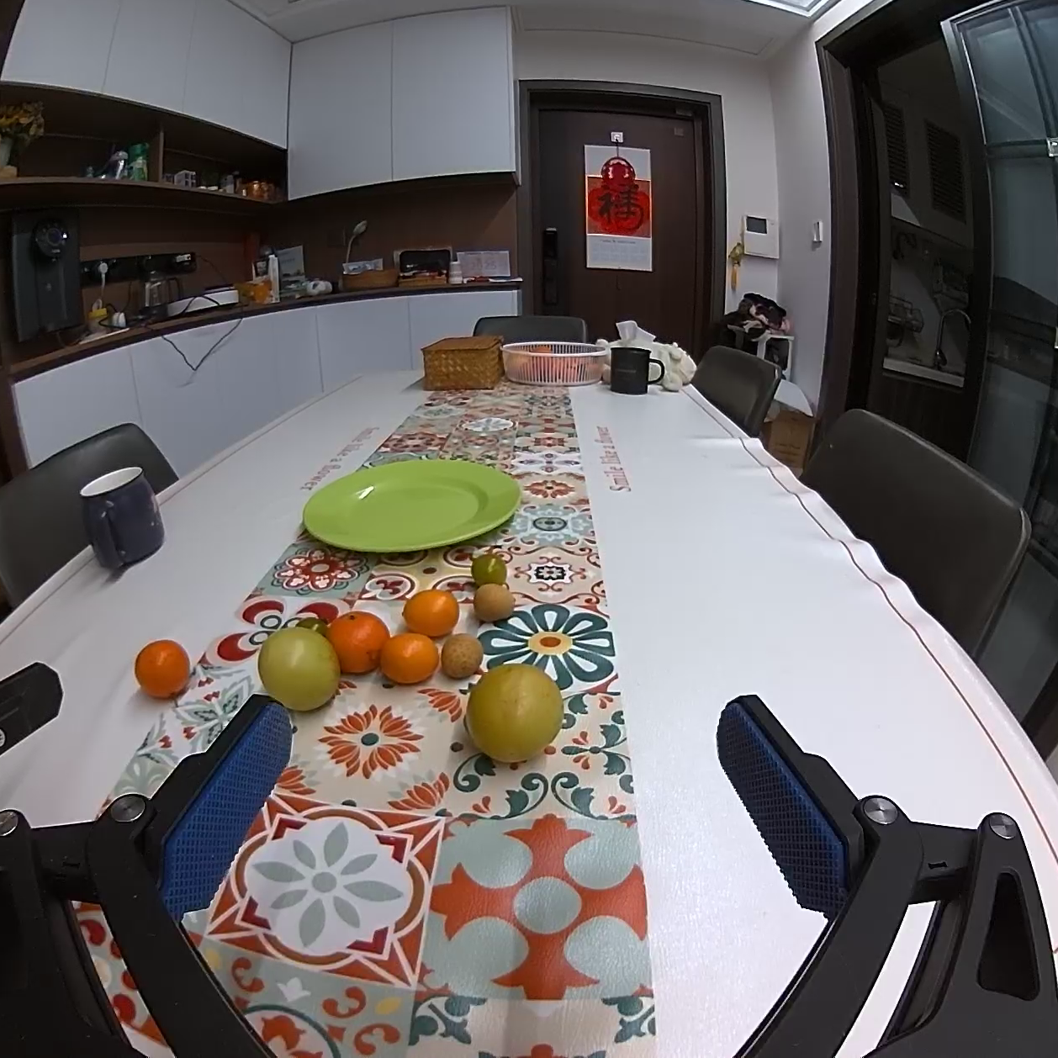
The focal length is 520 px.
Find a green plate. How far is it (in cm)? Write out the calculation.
Position in the image: (410, 505)
Opposite edges: (304, 519), (519, 491)
Size in pixels = sqrt((519 - 304)**2 + (519 - 491)**2) = 217 px
Actual size ~ 21.8 cm
Depth = focal length * actual size / size in pixels = 520 * 21.8 / 217 = 52.2 cm
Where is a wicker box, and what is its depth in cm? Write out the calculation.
Position in the image: (457, 361)
Opposite edges: (423, 364), (501, 361)
Size in pixels = sqrt((501 - 423)**2 + (364 - 361)**2) = 78 px
Actual size ~ 17.1 cm
Depth = focal length * actual size / size in pixels = 520 * 17.1 / 78 = 114.0 cm
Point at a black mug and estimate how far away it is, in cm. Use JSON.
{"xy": [125, 528], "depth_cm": 42.8}
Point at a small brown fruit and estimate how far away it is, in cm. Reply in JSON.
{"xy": [462, 653], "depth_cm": 30.6}
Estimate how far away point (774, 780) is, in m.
0.08
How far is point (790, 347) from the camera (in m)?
1.95
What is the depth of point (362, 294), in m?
2.01
